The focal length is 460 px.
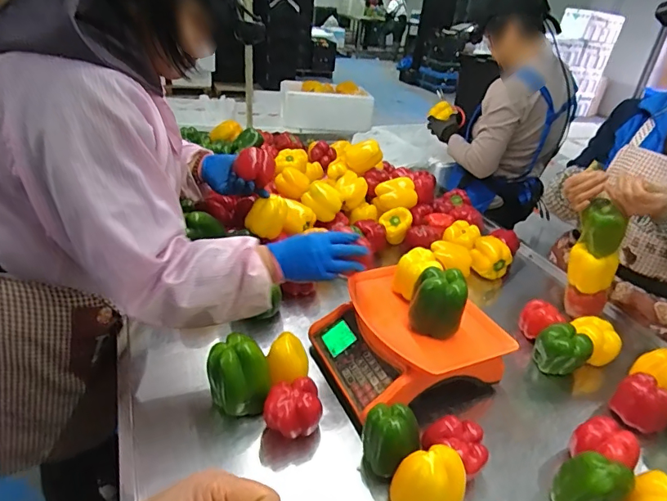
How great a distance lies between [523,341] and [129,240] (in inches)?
33.80

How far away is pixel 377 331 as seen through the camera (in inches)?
32.49

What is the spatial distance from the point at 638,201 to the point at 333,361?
2.113 ft

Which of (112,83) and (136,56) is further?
(136,56)

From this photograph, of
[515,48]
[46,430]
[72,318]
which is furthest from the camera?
[515,48]

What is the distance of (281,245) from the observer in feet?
2.587

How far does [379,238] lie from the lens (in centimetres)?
125.7

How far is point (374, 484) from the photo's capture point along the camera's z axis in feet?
2.257

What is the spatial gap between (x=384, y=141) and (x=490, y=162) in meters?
0.662

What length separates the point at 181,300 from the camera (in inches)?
27.33

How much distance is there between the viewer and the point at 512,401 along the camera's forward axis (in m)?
0.887

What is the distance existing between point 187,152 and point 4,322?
1.606 ft

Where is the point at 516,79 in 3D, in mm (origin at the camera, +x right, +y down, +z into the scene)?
(591, -552, 1492)

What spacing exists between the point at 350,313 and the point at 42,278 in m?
0.540

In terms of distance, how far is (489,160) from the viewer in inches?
62.05

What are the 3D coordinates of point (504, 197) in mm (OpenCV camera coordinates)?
(615, -189, 1656)

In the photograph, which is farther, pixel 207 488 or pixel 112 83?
pixel 112 83

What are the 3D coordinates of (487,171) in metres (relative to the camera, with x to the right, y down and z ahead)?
(0.535, -0.274, 1.602)

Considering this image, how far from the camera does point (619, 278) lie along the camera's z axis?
1.126 meters

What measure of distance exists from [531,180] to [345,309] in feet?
3.445

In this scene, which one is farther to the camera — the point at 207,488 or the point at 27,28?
the point at 27,28

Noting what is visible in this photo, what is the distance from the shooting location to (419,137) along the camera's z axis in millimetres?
2037

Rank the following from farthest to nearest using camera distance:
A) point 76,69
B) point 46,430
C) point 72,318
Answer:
1. point 46,430
2. point 72,318
3. point 76,69
